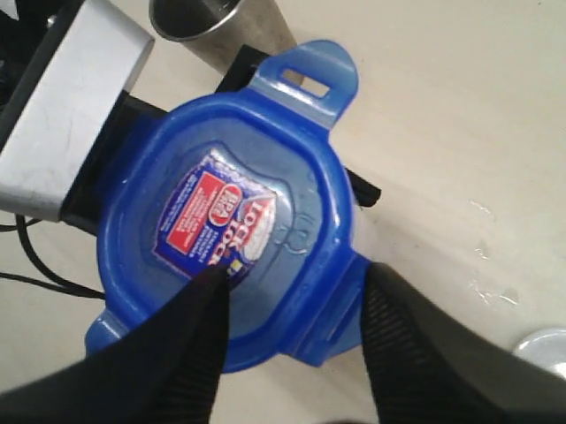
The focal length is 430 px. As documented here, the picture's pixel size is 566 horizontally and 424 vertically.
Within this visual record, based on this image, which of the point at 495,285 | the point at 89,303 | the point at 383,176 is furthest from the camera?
the point at 89,303

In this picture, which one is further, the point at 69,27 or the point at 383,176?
the point at 383,176

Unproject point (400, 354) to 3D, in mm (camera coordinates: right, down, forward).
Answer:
(23, 32, 86)

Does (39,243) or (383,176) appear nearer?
(383,176)

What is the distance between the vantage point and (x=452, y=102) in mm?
326

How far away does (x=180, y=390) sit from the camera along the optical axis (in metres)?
0.070

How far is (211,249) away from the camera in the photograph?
0.132m

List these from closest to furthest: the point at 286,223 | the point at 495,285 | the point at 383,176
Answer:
the point at 286,223 → the point at 495,285 → the point at 383,176

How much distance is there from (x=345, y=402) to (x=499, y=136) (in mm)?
211

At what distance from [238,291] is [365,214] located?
0.216 m

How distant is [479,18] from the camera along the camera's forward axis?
0.335 meters

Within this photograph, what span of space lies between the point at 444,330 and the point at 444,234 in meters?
0.236

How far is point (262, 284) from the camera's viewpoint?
0.125 m

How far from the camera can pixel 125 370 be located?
0.065m

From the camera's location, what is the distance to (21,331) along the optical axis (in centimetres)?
44.6

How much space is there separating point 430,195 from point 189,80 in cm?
26.5

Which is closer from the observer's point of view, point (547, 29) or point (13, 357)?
point (547, 29)

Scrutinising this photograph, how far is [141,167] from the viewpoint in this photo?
0.498 ft

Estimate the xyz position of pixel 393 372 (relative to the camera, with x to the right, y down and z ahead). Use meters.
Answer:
(0.023, 0.037, 0.091)

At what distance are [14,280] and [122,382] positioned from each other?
0.491 m

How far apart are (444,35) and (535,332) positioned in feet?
0.731

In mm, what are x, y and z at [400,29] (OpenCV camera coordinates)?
(97, -135, 360)

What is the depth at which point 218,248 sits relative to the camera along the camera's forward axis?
131 millimetres
